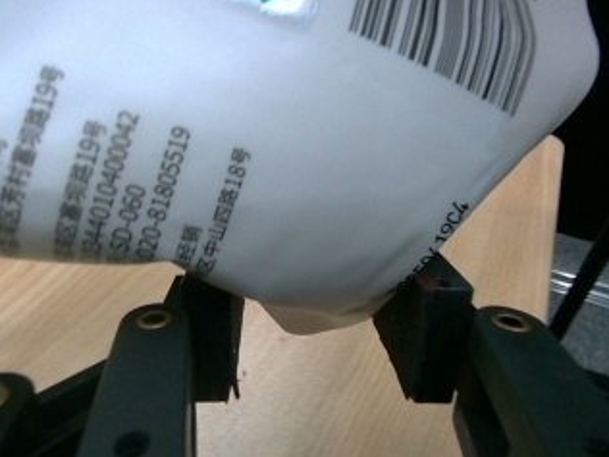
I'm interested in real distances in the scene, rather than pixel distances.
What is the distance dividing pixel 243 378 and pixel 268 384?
10 millimetres

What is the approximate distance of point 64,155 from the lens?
5.7cm

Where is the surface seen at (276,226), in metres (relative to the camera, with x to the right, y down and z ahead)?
(-0.005, 0.000, 0.070)

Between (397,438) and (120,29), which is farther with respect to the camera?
(397,438)

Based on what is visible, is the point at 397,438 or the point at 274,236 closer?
the point at 274,236

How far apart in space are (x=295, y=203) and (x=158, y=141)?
0.02 metres

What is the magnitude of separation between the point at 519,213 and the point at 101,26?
0.25 metres

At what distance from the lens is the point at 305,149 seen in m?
0.07

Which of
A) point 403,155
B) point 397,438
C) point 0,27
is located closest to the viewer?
point 0,27

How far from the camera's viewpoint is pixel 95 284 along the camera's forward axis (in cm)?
20.4

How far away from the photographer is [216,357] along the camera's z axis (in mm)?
73

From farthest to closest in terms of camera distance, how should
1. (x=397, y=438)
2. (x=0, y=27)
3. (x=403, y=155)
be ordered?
(x=397, y=438) → (x=403, y=155) → (x=0, y=27)

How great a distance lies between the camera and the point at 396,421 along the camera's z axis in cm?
15.2

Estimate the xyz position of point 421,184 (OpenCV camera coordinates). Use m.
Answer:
(0.021, -0.008, 0.077)

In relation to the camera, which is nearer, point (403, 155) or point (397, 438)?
point (403, 155)

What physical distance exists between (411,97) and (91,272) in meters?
0.20

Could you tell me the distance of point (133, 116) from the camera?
0.06 m

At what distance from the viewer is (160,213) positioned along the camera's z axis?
0.06m

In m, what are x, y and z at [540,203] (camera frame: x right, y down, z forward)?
(0.141, -0.015, 0.264)

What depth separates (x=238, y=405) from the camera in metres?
0.15

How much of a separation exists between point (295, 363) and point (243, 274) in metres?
0.11

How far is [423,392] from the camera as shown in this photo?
0.09m

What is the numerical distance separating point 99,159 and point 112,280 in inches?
6.57
